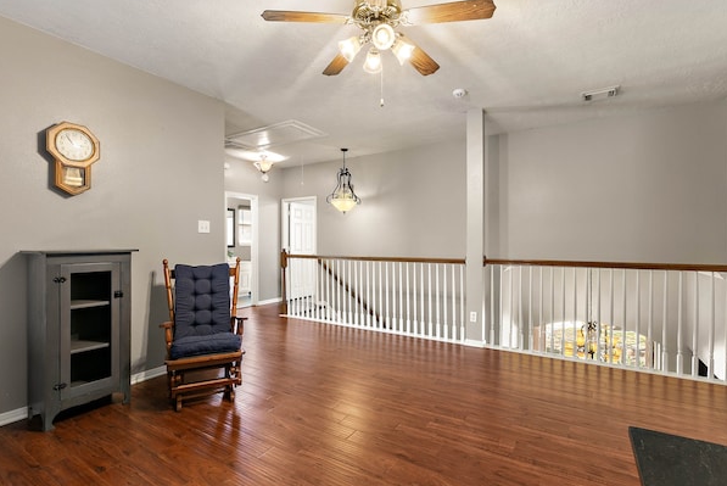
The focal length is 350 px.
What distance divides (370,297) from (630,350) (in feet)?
16.0

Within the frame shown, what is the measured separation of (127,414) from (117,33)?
2.64 metres

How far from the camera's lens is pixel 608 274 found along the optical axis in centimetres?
450

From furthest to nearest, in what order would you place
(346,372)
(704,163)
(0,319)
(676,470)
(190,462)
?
(704,163), (346,372), (0,319), (190,462), (676,470)

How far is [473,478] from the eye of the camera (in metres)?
1.78

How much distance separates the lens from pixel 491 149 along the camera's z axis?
5.09 m

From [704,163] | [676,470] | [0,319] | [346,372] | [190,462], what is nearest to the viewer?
[676,470]

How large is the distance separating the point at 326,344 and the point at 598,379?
266 cm

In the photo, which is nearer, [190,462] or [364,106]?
[190,462]

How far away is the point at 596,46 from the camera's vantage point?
2.67 meters

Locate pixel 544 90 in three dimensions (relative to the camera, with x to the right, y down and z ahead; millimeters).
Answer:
(1801, -1512, 3511)

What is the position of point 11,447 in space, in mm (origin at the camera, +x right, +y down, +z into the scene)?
(-2023, 1175, 2047)

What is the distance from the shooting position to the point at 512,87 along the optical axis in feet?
11.2

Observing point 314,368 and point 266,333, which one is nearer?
point 314,368

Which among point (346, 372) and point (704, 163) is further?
point (704, 163)

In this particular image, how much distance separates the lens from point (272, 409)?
251 cm

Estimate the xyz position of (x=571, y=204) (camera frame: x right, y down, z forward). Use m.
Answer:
(2.69, -0.51, 4.59)

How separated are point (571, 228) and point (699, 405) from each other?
2.46 m

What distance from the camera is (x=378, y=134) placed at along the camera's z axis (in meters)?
5.04

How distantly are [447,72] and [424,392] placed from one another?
2.70 metres

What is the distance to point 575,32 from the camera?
248cm

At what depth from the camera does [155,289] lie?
313 centimetres

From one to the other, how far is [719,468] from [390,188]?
5578 mm
